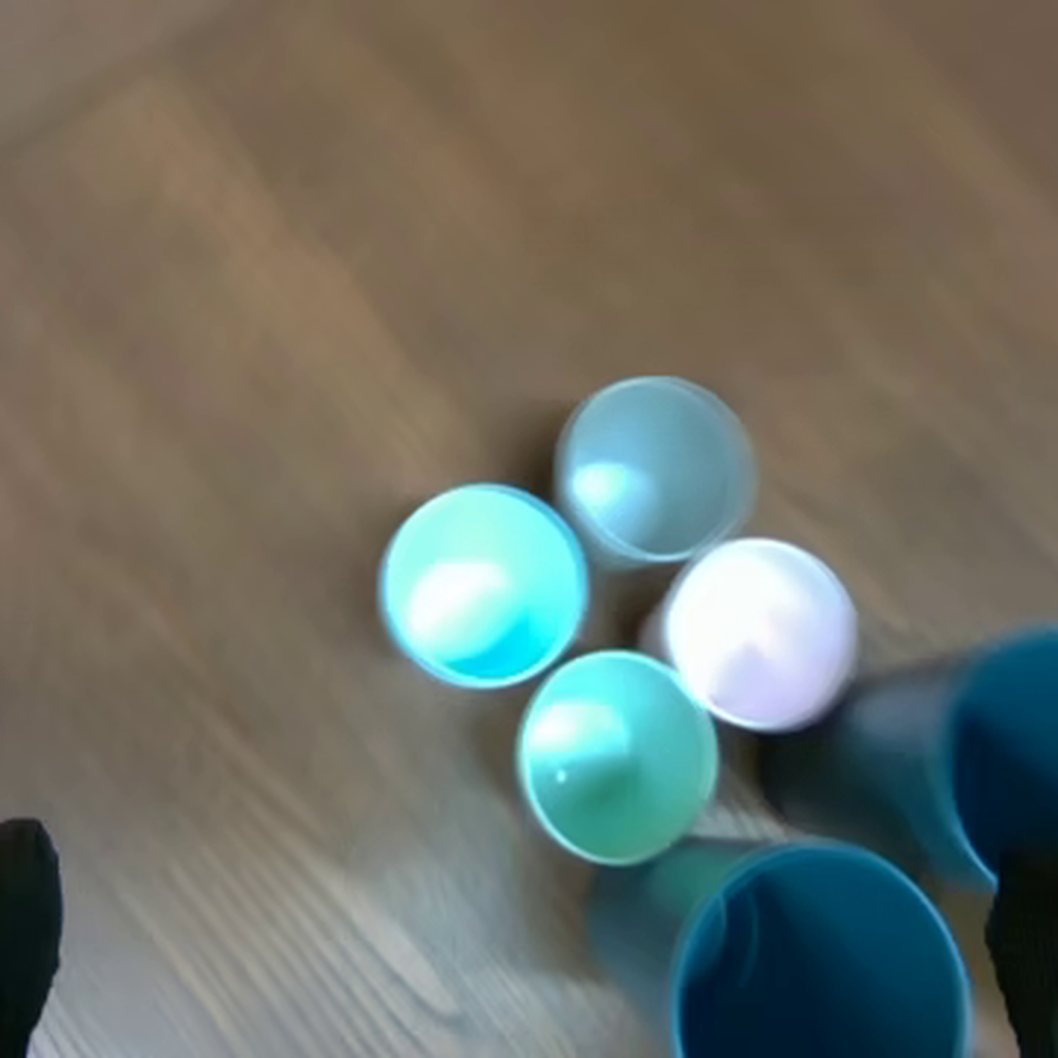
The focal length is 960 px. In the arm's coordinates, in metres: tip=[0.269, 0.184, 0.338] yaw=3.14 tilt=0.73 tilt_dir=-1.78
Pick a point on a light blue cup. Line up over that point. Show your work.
Light blue cup: pixel (486, 568)
Spot straight below the gripper: (388, 798)
Error right in the picture ~ 0.037 m
Error up in the picture ~ 0.098 m
Picture right, in the arm's axes = (cos(yaw), sin(yaw)) = (cos(3.14), sin(3.14)) = (-1.000, 0.002)
Picture up, in the arm's axes = (-sin(yaw), cos(yaw)) = (-0.002, -1.000)
Move = error right * picture right + error up * picture up = 0.037 * (-1.000, 0.002) + 0.098 * (-0.002, -1.000) = (-0.037, -0.098) m
Goal = tip + move = (0.269, 0.184) + (-0.037, -0.098) = (0.232, 0.086) m
Distance to move = sqrt((-0.037)**2 + (-0.098)**2) = 0.105 m
Lined up already (within 0.02 m)? 0.105 >= 0.02, so no
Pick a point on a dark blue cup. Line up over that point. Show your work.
Dark blue cup: pixel (1003, 750)
Spot straight below the gripper: (388, 798)
Error right in the picture ~ 0.233 m
Error up in the picture ~ 0.020 m
Picture right, in the arm's axes = (cos(yaw), sin(yaw)) = (cos(3.14), sin(3.14)) = (-1.000, 0.002)
Picture up, in the arm's axes = (-sin(yaw), cos(yaw)) = (-0.002, -1.000)
Move = error right * picture right + error up * picture up = 0.233 * (-1.000, 0.002) + 0.020 * (-0.002, -1.000) = (-0.233, -0.020) m
Goal = tip + move = (0.269, 0.184) + (-0.233, -0.020) = (0.036, 0.164) m
Distance to move = sqrt((-0.233)**2 + (-0.020)**2) = 0.234 m
Lined up already (within 0.02 m)? 0.234 >= 0.02, so no
